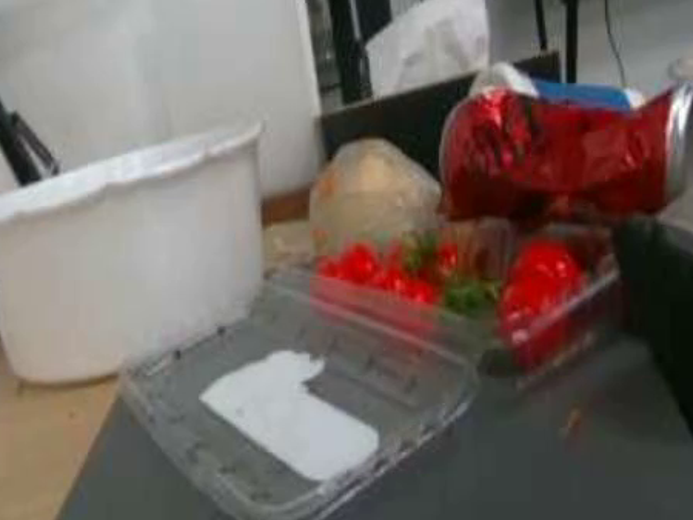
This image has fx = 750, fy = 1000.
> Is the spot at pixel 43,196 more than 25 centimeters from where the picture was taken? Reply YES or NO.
YES.
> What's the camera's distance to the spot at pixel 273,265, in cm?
That's 64 centimeters.
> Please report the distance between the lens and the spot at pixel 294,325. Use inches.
The camera is 17 inches from the spot at pixel 294,325.
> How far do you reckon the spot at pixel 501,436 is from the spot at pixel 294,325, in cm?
Approximately 15 centimeters.
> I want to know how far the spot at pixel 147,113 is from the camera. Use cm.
Looks like 82 centimeters.
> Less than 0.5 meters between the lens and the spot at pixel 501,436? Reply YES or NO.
YES.
